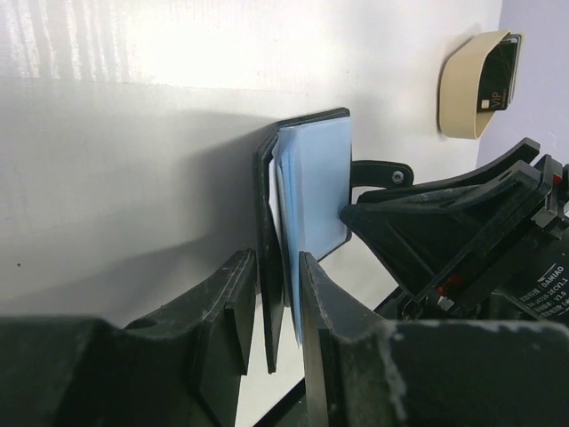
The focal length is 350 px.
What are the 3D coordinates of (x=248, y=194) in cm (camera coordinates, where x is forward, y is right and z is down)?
(19.0, -2.1, -1.2)

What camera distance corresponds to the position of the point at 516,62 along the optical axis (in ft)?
1.580

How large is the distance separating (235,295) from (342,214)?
0.157 metres

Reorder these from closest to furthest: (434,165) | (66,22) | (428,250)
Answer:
(66,22)
(428,250)
(434,165)

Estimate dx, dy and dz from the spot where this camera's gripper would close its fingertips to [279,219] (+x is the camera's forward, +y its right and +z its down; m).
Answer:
(0.011, 0.001, -0.015)

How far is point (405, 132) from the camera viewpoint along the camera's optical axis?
354 mm

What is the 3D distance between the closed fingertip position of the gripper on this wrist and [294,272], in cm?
2.4

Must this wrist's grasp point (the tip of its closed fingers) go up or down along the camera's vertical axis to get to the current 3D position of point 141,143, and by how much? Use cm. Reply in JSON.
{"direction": "up", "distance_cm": 4.5}

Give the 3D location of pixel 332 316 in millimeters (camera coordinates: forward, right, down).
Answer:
(78, 10, 22)

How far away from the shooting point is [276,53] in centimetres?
18.6

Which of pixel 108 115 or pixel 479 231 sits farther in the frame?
pixel 479 231

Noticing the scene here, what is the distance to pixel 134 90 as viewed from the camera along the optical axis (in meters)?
0.130

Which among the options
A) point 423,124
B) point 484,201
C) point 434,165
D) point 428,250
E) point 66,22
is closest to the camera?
point 66,22

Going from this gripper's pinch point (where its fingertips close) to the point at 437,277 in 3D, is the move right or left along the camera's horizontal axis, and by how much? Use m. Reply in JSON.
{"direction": "right", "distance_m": 0.096}

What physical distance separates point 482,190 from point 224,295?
161 mm

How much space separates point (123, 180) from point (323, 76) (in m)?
0.146

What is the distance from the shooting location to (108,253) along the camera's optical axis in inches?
5.28

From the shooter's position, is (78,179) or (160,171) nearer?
(78,179)

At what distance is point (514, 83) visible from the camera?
0.492 m

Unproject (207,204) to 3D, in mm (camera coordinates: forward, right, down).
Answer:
(168, -38, -6)

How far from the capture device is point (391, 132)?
325 millimetres

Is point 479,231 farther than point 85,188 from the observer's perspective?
Yes

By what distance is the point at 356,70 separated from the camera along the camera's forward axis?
0.832 feet

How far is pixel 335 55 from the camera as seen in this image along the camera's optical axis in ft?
0.752

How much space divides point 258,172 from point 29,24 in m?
0.089

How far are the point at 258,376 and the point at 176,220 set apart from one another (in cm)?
13.4

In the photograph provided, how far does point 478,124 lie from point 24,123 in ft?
1.655
